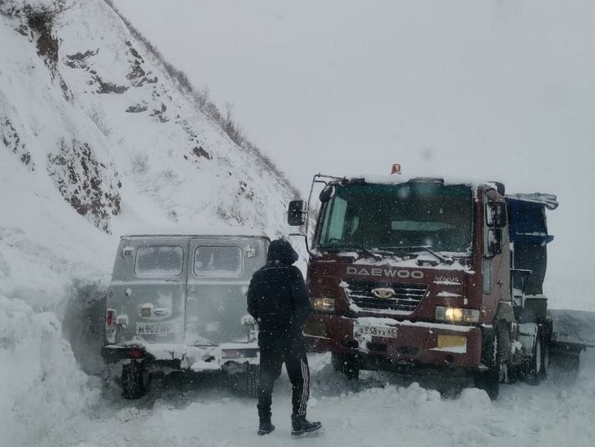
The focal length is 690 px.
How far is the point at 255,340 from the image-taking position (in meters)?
8.91

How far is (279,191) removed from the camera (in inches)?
1501

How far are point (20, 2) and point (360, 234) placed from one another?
12.8 m

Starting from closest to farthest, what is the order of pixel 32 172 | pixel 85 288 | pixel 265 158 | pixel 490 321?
pixel 490 321
pixel 85 288
pixel 32 172
pixel 265 158

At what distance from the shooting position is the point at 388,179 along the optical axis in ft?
29.7

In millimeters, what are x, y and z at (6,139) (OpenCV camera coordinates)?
(-5663, -1666, 13943)

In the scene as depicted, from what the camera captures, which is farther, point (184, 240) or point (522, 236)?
point (522, 236)

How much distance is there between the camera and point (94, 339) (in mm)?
10520

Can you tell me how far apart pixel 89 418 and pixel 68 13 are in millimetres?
26960

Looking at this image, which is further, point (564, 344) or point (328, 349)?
point (564, 344)

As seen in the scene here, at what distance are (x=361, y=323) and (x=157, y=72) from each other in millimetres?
27309

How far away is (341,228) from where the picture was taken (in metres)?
9.08

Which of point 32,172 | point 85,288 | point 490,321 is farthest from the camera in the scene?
point 32,172

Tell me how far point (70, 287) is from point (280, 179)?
3225 centimetres

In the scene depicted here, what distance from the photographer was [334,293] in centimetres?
876

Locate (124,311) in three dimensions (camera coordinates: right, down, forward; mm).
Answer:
(-2160, 1090, 9010)

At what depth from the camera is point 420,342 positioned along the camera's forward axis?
27.0 feet

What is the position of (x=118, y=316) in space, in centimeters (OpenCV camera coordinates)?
(-223, 116, 900)

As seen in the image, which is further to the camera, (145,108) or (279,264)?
(145,108)

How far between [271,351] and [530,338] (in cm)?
490

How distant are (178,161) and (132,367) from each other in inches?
821

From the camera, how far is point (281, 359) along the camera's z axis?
7105mm

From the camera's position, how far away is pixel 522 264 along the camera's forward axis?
11704mm
